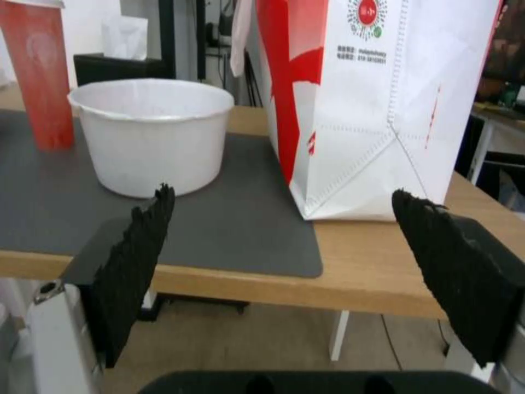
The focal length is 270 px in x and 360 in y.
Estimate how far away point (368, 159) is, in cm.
32.5
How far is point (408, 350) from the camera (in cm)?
122.9
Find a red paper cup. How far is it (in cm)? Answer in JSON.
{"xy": [30, 22], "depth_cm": 38.9}
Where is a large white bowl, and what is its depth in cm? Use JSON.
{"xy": [153, 132], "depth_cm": 31.5}
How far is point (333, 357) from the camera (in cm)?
115.7
